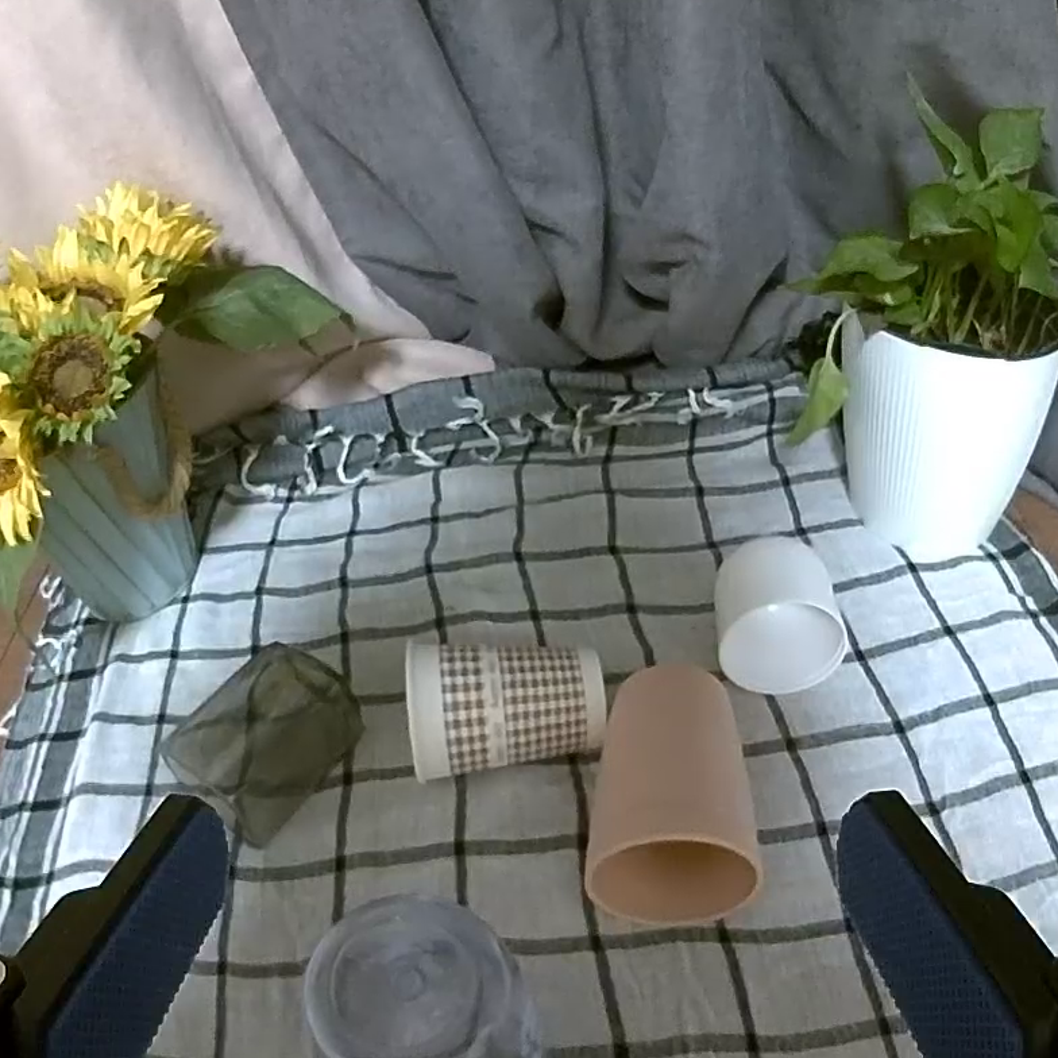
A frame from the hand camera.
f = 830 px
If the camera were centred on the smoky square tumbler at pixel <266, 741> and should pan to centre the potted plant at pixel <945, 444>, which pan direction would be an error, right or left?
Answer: left
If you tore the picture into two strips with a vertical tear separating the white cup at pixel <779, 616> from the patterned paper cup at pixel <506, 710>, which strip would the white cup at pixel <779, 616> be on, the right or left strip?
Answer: right
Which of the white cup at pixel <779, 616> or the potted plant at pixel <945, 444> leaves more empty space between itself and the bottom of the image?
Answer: the potted plant
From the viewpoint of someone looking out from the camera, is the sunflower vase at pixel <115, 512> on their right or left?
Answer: left
